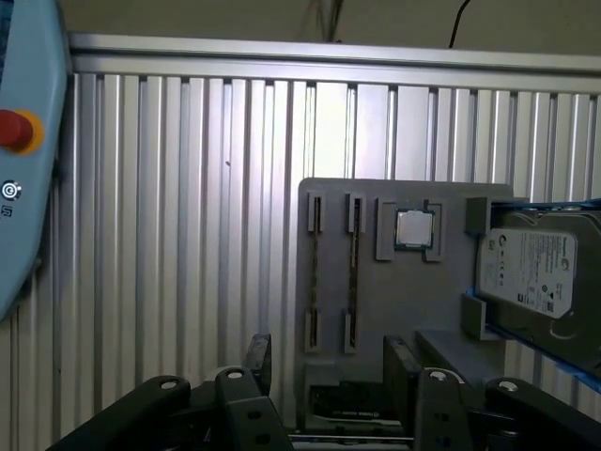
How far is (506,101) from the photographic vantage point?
35.6 centimetres

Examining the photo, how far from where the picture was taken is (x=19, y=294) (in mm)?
351

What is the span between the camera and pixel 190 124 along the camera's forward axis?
0.35 meters

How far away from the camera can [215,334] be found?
357mm

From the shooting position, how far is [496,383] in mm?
105

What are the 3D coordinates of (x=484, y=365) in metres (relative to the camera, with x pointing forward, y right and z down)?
(0.358, 0.178, 0.133)

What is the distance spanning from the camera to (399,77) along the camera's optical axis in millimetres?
353

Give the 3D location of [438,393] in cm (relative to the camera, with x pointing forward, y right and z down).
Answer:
(9.4, 3.5, 4.2)

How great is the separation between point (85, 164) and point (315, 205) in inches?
8.69

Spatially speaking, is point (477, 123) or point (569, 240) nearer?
point (569, 240)

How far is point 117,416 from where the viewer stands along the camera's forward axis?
8.4cm

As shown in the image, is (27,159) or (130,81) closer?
(27,159)

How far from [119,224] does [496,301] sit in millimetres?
349

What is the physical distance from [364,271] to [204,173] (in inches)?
7.01

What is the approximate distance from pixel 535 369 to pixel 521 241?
0.554 ft

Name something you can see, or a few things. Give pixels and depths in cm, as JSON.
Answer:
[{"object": "slatted table", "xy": [189, 236], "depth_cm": 35.3}, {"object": "pale blue pendant", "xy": [23, 160], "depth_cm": 30.7}]

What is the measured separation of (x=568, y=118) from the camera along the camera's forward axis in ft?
1.18

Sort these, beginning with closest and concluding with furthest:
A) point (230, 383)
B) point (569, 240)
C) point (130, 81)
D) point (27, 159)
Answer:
point (230, 383), point (569, 240), point (27, 159), point (130, 81)
